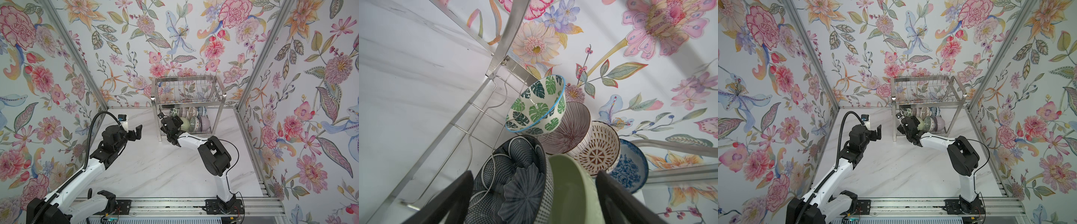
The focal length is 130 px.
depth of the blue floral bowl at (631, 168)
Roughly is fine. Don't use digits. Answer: two hundred seventy millimetres
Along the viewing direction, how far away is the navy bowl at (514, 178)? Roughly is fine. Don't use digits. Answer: one hundred seventy-eight millimetres
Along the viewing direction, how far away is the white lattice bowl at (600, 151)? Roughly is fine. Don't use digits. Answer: two hundred thirty-eight millimetres
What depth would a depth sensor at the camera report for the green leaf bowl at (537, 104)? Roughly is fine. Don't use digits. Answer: two hundred seventy millimetres
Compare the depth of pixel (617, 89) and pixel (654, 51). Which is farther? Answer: pixel (617, 89)
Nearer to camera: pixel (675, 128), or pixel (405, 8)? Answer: pixel (405, 8)
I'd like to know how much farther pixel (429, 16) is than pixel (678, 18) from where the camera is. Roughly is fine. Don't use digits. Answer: forty millimetres
